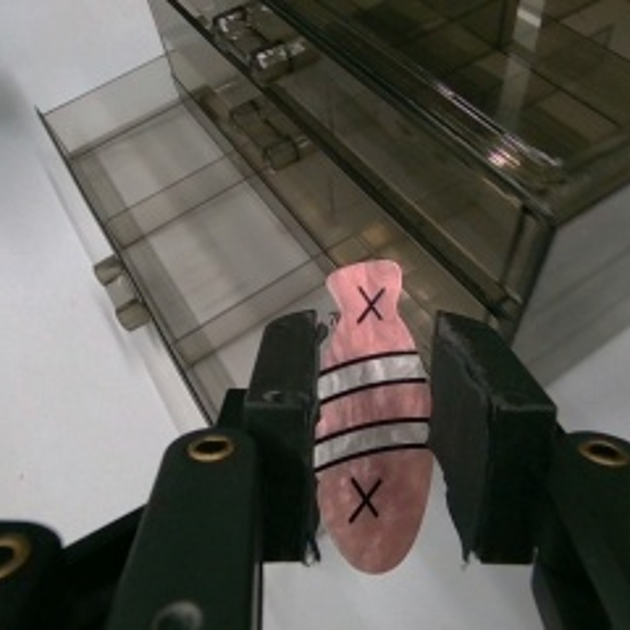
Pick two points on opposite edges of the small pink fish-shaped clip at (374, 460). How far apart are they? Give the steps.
True span ≈ 5.1 cm
Opposite edges: (374, 261), (374, 573)
Span in the image = 573 - 261 = 312 px
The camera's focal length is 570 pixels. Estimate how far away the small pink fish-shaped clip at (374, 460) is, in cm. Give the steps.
Depth = focal length * true span / span in the image = 570 * 5.1 / 312 = 9.3 cm
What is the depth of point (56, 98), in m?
0.321
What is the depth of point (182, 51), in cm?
25.2
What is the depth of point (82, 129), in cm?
28.1
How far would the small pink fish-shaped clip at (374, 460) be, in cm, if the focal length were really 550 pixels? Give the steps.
Depth = focal length * true span / span in the image = 550 * 5.1 / 312 = 9.0 cm
